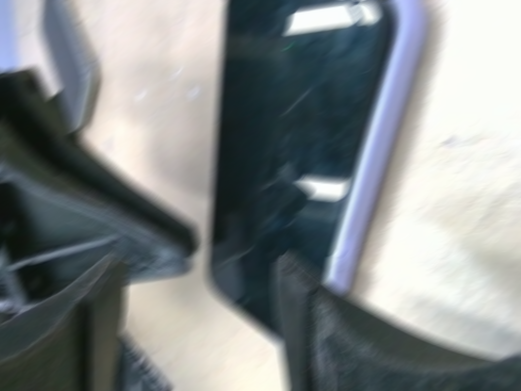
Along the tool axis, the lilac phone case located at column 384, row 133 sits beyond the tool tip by 0.03 m.
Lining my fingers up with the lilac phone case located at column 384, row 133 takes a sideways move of 0.06 m to the right.
